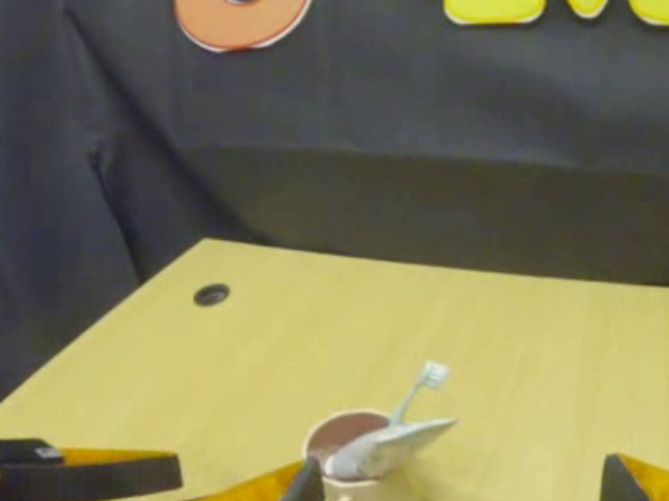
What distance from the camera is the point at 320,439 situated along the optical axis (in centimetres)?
35.9

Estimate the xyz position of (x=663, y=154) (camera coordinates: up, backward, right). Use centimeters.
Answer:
(11.3, -47.7, 33.5)

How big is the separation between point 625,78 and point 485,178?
0.691 ft

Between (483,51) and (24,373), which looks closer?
(483,51)

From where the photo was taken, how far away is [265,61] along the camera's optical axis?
732mm

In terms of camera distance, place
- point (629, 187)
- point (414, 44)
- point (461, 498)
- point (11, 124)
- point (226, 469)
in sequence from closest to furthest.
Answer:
1. point (461, 498)
2. point (226, 469)
3. point (629, 187)
4. point (414, 44)
5. point (11, 124)

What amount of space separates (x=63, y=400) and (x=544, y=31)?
0.716 metres

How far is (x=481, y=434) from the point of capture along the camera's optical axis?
1.384 feet

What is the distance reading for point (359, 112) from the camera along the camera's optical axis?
676mm

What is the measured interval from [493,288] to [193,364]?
0.360 meters

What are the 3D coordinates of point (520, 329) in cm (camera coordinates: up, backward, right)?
(-9.5, -53.4, 19.0)

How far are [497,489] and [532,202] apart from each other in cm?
37.2

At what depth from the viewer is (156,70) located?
32.75 inches

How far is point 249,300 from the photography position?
0.692 m

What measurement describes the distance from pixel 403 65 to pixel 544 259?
321mm

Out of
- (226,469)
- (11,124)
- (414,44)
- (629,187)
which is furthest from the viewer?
(11,124)

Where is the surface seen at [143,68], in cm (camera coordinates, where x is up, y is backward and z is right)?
(33.6, -83.6, -34.1)

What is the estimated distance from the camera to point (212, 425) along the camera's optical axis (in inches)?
19.50

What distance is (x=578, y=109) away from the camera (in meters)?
0.514

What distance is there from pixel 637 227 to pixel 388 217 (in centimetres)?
32.3

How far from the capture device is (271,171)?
797 millimetres

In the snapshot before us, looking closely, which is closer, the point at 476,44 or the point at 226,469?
the point at 226,469
